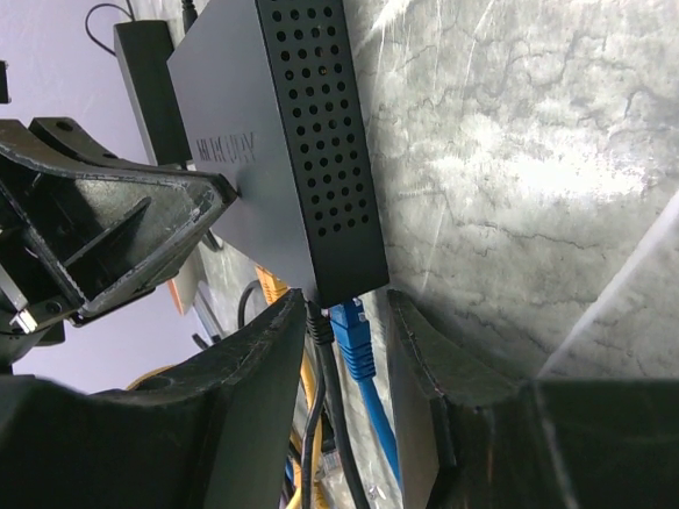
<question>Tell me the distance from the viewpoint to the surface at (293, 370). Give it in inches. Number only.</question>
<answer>5.2</answer>
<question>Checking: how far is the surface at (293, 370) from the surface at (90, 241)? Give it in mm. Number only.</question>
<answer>140</answer>
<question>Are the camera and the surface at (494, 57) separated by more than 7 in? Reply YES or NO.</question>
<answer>NO</answer>
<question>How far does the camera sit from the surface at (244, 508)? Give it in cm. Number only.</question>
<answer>8.5</answer>
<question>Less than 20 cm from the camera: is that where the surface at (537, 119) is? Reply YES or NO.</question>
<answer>YES</answer>
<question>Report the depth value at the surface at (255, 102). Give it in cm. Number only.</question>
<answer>13.9</answer>
